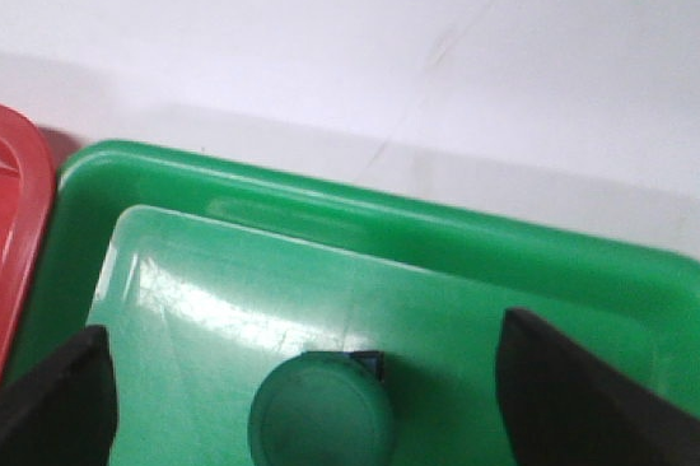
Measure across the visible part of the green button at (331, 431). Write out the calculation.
True span ≈ 3.7 cm
Opposite edges: (248, 431), (392, 431)
Span in pixels = 392 − 248 = 144 px
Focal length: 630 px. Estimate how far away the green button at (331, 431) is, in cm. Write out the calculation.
Distance = focal length × true span ÷ span in pixels = 630 × 3.7 ÷ 144 = 16.2 cm
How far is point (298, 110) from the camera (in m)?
0.260
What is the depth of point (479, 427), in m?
0.223
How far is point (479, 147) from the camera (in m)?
0.244
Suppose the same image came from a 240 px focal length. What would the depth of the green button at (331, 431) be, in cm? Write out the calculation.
Distance = focal length × true span ÷ span in pixels = 240 × 3.7 ÷ 144 = 6.2 cm
